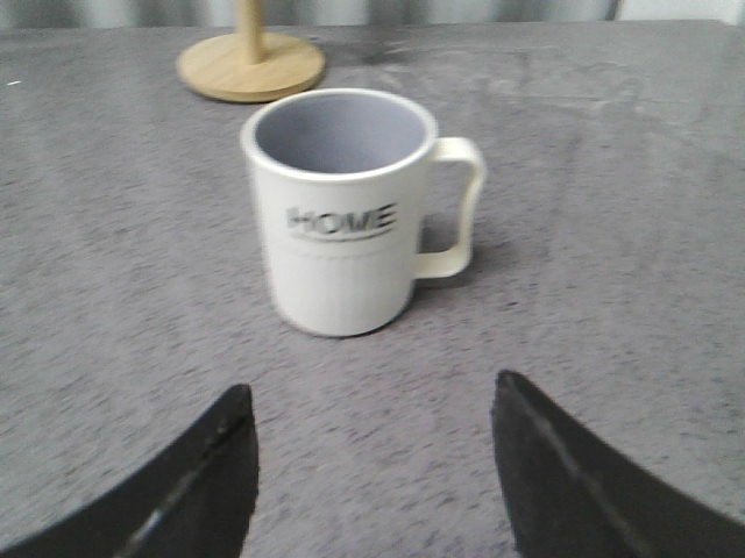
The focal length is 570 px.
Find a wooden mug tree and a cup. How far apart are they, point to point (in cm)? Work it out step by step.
Wooden mug tree: at (249, 64), depth: about 51.0 cm
Cup: at (340, 159), depth: about 29.9 cm
Gap in the image plane: about 15.3 cm
Depth gap = 51.0 - 29.9 = 21.1 cm
Total distance = sqrt(gap in the image plane^2 + depth gap^2) = sqrt(15.3^2 + 21.1^2) = 26.1 cm
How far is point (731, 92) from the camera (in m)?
0.506
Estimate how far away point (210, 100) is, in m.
0.485
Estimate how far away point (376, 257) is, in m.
0.255
